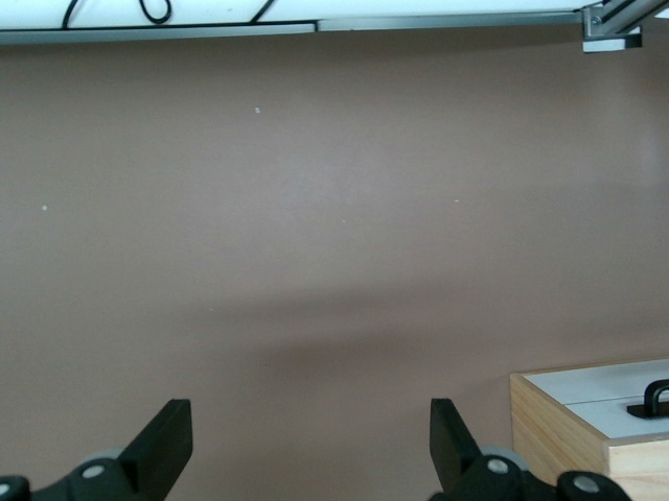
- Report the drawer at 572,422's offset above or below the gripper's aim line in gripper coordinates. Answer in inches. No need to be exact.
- You'd move 6 inches down.
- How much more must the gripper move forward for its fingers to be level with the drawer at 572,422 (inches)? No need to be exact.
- 11 inches from the fingertips.
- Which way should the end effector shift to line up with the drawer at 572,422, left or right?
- The drawer at 572,422? right.
